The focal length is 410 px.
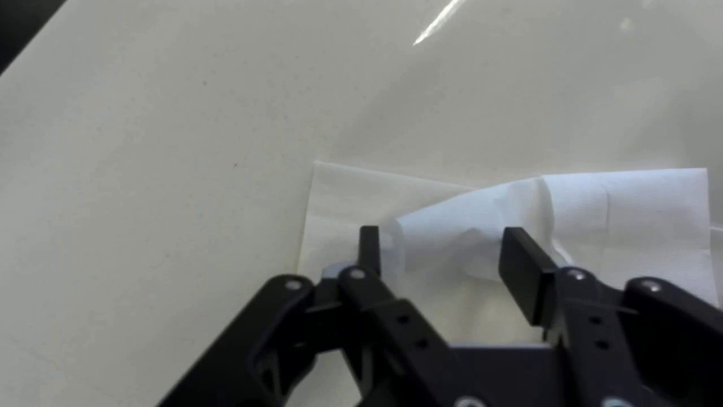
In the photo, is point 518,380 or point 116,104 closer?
point 518,380

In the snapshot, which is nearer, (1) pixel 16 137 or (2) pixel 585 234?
(1) pixel 16 137

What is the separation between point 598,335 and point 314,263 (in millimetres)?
115

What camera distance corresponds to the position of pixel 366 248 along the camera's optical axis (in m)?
0.144

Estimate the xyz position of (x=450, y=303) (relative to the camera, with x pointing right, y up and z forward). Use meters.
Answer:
(0.040, -0.045, 0.192)

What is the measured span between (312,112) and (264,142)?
2.3 cm

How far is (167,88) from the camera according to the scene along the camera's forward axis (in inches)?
6.15

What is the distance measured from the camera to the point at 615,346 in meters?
0.087

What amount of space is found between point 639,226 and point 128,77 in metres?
0.223

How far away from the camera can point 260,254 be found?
17.4 centimetres

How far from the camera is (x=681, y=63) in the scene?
201 millimetres

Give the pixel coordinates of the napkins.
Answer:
(632,221)

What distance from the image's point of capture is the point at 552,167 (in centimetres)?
19.6

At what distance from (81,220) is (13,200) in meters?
0.023

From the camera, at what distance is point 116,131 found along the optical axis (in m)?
0.155

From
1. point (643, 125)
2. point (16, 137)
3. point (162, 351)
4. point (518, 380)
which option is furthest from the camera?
point (643, 125)

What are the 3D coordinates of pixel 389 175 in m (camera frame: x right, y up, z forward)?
(0.011, 0.013, 0.180)

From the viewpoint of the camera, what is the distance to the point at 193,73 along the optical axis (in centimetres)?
15.7
